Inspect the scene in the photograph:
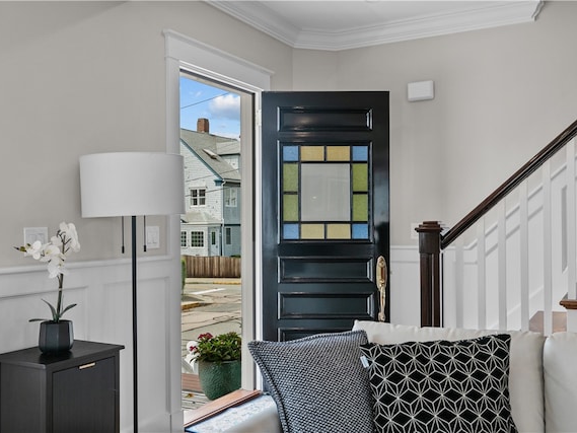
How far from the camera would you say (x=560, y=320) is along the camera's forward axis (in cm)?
332

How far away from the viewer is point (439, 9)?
4172 millimetres

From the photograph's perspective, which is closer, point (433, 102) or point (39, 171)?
point (39, 171)

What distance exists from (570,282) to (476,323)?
1.41m

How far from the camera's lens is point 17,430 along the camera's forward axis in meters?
2.22

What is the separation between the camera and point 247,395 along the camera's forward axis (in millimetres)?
4136

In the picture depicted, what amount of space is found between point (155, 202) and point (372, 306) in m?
1.94

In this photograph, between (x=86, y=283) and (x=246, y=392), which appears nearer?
(x=86, y=283)

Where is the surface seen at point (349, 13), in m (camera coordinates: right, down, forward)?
(0.42, -1.39, 4.19)

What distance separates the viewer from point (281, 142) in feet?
13.3

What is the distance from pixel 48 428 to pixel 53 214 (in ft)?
3.07

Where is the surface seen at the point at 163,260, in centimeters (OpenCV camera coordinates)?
(-67, 23, 327)

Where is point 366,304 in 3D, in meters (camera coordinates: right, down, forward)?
(0.51, 0.58, 4.03)

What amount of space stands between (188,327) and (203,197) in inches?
38.3

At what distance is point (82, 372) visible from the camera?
2270mm

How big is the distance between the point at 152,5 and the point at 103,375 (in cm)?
194

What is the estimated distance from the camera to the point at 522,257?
296cm

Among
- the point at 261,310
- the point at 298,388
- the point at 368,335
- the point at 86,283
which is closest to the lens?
the point at 298,388

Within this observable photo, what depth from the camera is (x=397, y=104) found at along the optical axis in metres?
4.49

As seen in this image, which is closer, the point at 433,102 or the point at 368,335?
the point at 368,335

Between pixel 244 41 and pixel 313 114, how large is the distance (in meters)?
0.66

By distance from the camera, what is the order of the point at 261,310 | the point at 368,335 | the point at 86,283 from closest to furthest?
the point at 368,335
the point at 86,283
the point at 261,310

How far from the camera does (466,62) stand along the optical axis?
4267mm
